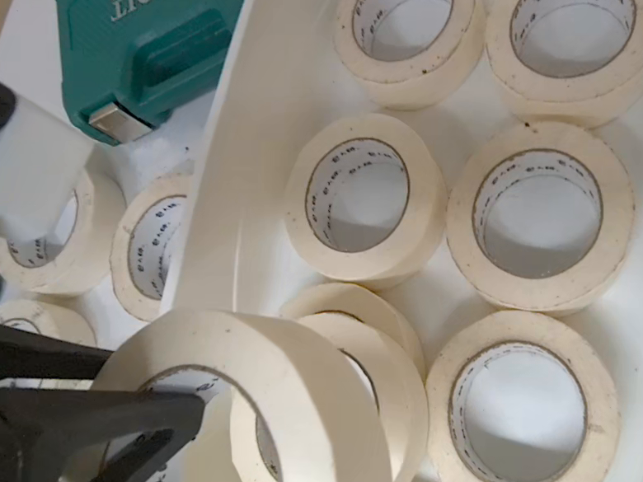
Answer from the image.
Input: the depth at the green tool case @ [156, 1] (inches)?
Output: 20.5
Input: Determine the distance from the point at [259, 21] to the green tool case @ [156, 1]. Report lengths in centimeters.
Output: 14.7
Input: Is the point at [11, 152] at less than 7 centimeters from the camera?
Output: No.
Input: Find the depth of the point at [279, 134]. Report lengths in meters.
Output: 0.447
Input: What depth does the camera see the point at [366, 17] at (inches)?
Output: 17.8
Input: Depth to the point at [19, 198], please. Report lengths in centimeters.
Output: 14.9
